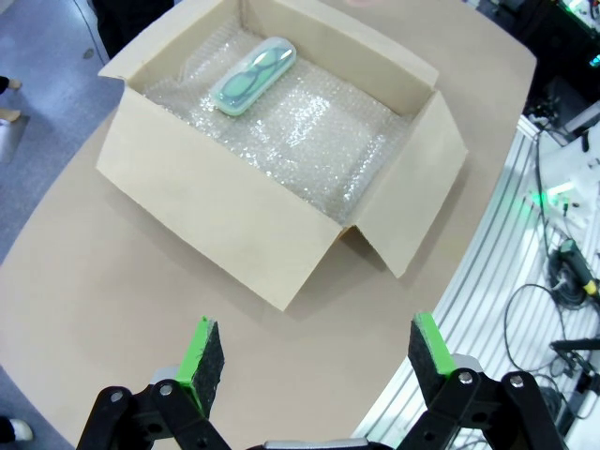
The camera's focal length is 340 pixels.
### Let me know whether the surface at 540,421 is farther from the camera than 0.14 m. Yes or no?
No

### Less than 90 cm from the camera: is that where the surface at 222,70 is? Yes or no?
Yes

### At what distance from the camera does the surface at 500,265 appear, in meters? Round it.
Approx. 0.65 m

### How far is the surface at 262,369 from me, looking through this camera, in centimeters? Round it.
Approx. 42 cm

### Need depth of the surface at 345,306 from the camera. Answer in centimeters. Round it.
Approx. 45 cm

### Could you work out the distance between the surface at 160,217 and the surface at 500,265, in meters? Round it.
Approx. 0.66 m

